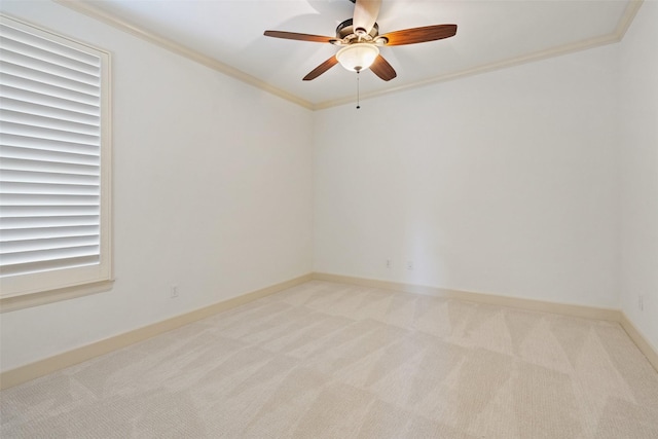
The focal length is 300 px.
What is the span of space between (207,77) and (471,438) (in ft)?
11.4

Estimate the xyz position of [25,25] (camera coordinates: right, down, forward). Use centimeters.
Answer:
(-194, -124, 191)

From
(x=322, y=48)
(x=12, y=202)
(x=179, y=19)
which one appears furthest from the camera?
(x=322, y=48)

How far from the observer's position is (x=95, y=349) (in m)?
2.24

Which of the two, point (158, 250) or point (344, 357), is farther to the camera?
point (158, 250)

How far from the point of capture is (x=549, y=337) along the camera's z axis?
251 centimetres

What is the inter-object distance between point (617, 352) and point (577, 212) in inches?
50.2

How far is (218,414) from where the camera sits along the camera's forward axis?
161 centimetres

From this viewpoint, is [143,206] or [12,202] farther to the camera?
[143,206]

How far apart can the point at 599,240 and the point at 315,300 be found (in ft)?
9.57

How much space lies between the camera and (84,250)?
2.20m

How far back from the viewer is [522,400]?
1711 millimetres

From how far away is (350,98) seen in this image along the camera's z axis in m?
4.17

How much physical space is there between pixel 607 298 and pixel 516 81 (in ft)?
7.59

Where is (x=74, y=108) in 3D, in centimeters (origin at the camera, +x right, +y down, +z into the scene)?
(-180, -79, 212)

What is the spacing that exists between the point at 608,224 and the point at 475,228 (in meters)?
1.12

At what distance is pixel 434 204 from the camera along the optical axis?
11.9ft

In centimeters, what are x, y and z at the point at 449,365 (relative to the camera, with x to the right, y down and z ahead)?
(85, 103, 210)

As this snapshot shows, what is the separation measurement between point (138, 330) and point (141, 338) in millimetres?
77

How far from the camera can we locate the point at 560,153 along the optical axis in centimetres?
295

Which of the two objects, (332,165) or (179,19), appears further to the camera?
(332,165)

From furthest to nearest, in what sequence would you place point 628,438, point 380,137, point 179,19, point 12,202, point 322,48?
point 380,137 > point 322,48 > point 179,19 > point 12,202 > point 628,438

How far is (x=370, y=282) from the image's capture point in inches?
161
